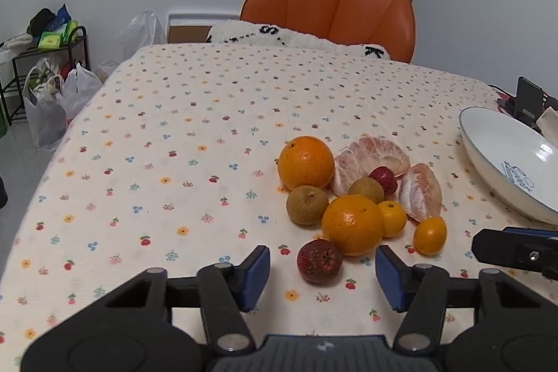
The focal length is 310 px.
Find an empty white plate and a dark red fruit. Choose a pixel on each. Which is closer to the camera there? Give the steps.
Empty white plate: pixel (493, 133), depth ≈ 36.9 cm
Dark red fruit: pixel (319, 261), depth ≈ 16.8 cm
Compare the depths: 16.8 < 36.9
Answer: dark red fruit
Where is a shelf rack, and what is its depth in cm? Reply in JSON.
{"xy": [80, 39], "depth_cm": 113.8}
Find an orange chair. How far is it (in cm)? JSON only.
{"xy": [332, 6], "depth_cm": 78.3}
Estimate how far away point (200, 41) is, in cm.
143.5
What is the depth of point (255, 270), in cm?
12.4
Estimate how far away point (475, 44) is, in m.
1.213
